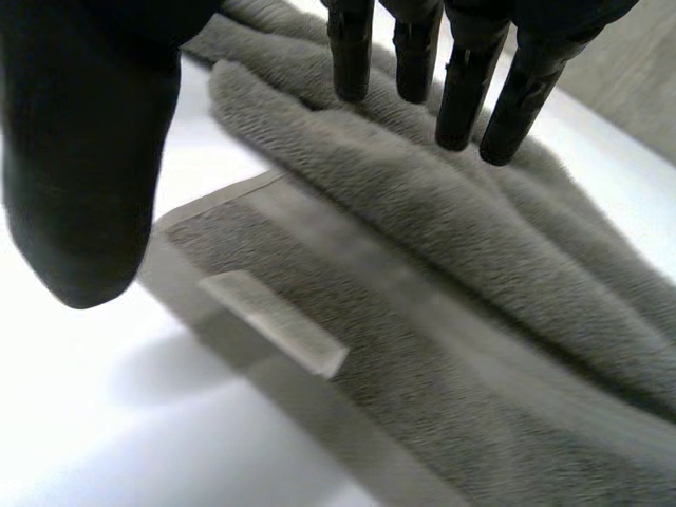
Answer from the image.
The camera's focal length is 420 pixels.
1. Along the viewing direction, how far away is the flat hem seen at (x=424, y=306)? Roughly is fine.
230 mm.
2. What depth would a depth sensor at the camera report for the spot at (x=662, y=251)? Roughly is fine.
374 mm.
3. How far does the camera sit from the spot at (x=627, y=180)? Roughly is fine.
475 mm.
